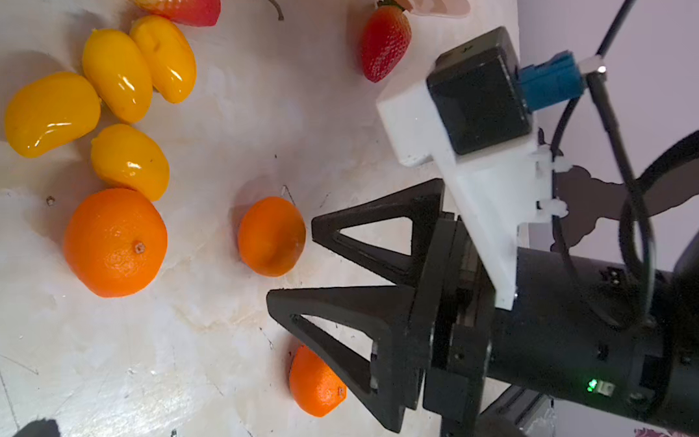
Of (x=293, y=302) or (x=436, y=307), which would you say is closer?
(x=436, y=307)

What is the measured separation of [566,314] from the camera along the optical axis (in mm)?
188

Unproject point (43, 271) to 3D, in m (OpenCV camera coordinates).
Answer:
(-0.124, 0.020, 0.157)

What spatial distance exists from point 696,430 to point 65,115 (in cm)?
25.4

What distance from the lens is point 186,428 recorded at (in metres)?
0.21

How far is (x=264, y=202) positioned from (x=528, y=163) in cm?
12.9

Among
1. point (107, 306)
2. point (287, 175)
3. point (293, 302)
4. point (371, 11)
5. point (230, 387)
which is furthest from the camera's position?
point (371, 11)

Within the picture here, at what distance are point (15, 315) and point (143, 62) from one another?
11.2 cm

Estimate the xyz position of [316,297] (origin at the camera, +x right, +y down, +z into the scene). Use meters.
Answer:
(-0.017, 0.034, 0.203)

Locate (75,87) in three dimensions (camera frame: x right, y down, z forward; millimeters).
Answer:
(-107, -48, 151)

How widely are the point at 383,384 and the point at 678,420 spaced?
0.10 m

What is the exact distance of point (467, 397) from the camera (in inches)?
7.25

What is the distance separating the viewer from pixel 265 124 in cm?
26.4

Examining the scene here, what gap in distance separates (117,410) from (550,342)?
183mm

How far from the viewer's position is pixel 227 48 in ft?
0.79

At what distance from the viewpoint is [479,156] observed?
0.17 m

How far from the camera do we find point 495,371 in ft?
0.66

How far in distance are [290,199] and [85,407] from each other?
0.526 ft

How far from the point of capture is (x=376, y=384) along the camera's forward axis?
0.648 ft

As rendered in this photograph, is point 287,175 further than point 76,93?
Yes

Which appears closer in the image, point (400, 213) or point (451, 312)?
point (451, 312)

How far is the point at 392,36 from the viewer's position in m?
0.34

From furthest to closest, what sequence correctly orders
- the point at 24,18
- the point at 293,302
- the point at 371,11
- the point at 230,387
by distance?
the point at 371,11 → the point at 230,387 → the point at 293,302 → the point at 24,18
